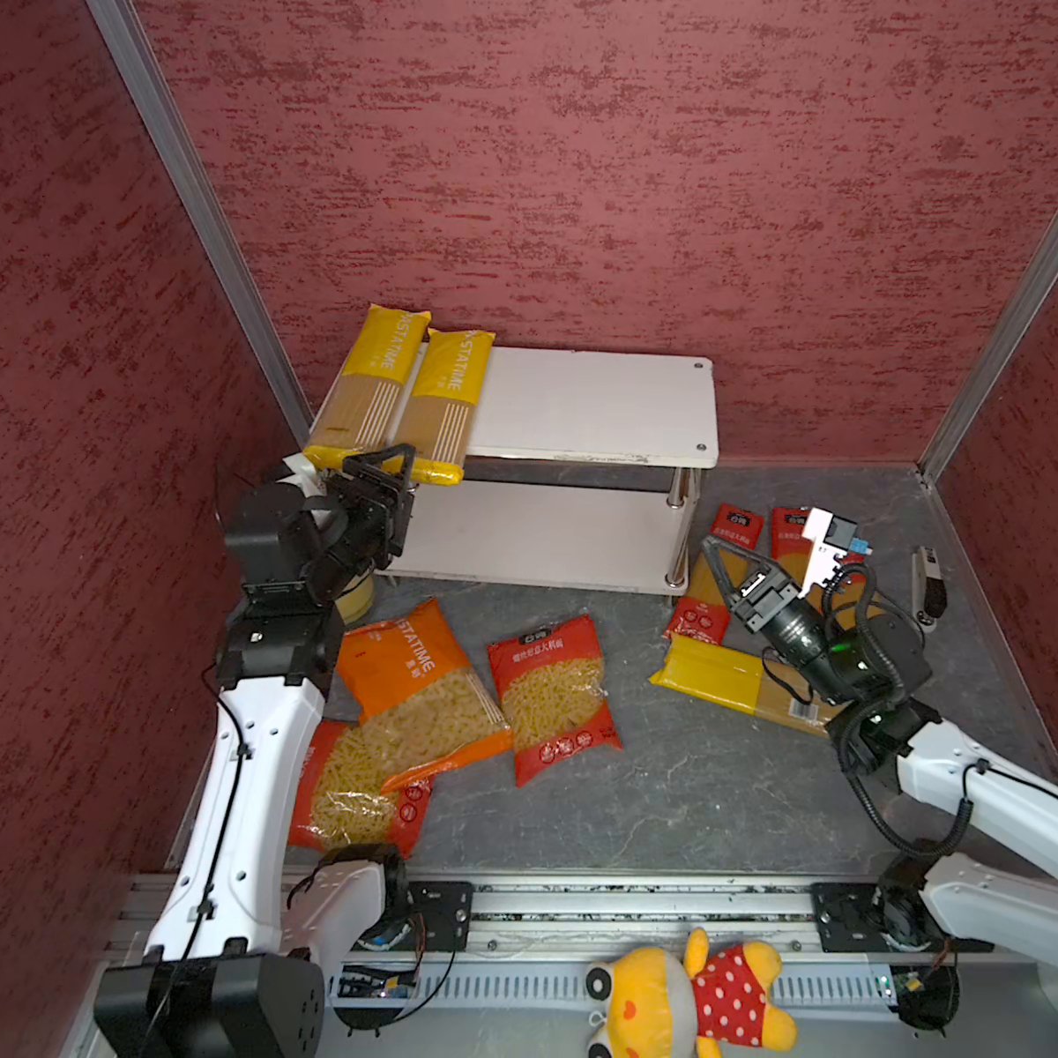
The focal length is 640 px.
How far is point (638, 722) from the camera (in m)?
0.913
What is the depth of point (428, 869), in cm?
79.9
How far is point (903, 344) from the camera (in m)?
1.062
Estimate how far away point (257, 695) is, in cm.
47.7
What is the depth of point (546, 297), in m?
0.987
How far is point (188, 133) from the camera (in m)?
0.819
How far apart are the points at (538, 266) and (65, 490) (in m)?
0.647
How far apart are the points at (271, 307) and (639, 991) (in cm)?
105.4
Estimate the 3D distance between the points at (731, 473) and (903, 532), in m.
0.323
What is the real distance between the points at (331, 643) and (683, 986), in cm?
50.4
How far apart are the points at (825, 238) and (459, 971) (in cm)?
105.9
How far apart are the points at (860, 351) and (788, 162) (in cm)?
35.1
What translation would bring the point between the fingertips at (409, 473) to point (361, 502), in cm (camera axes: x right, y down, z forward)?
-1.6, 3.5, -10.0
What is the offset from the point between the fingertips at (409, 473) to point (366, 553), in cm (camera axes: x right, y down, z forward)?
-1.4, 8.4, -9.4
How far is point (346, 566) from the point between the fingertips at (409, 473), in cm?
15.3
